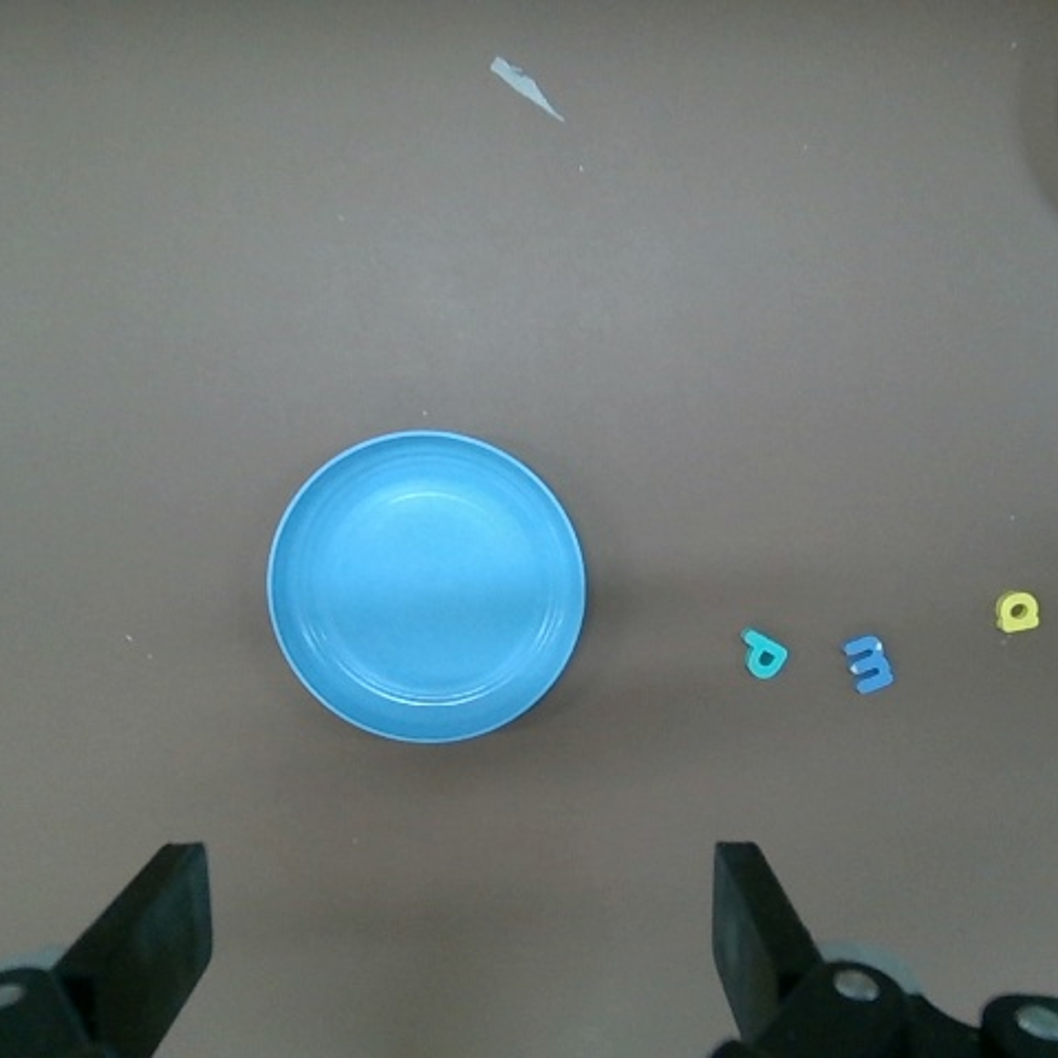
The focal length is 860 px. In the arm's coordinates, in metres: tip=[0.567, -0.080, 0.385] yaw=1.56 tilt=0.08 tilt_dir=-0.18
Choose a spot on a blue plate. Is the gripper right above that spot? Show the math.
Blue plate: pixel (424, 585)
Going straight down, the gripper lands at: (509, 537)
Offset right in the picture: about -0.056 m
Offset up in the picture: about -0.030 m
Picture right, in the arm's axes = (cos(yaw), sin(yaw)) = (cos(1.56), sin(1.56)) = (0.011, 1.000)
Picture up, in the arm's axes = (-sin(yaw), cos(yaw)) = (-1.000, 0.011)
Move = offset right * picture right + offset up * picture up = -0.056 * (0.011, 1.000) + (-0.030) * (-1.000, 0.011) = (0.029, -0.056) m
Goal = tip + move = (0.567, -0.080) + (0.029, -0.056) = (0.596, -0.136) m
Distance to move = sqrt(0.029^2 + (-0.056)^2) = 0.063 m
Lined up (within 0.02 m)? 0.063 >= 0.02, so no
